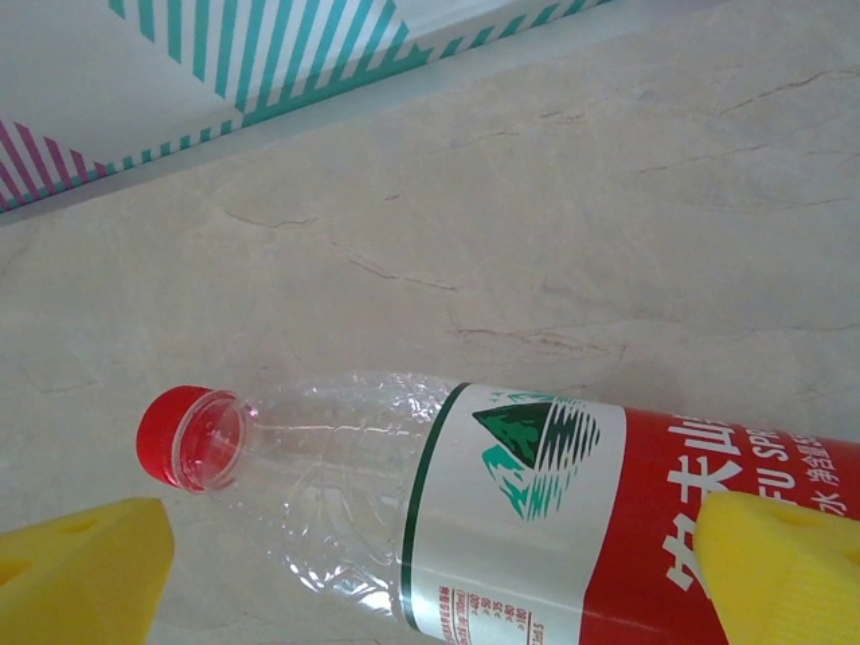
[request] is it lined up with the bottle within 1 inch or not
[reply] Yes
